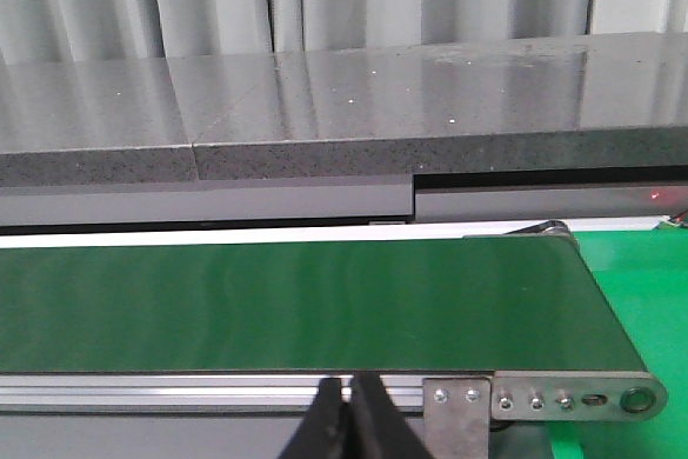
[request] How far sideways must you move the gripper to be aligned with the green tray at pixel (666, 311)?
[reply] 23.5 cm right, approximately.
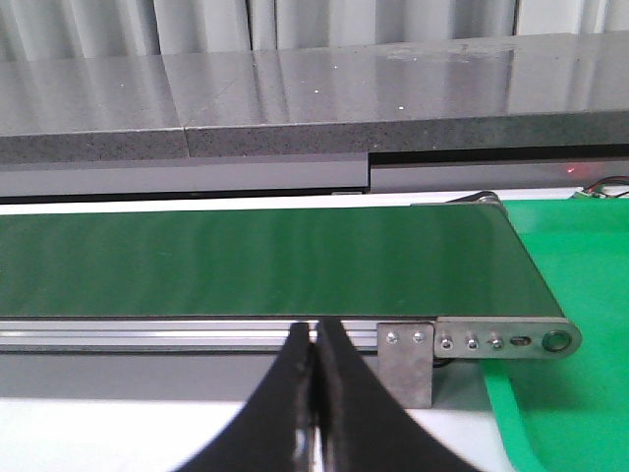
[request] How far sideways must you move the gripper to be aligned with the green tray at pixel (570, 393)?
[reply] 16.3 cm right, approximately.
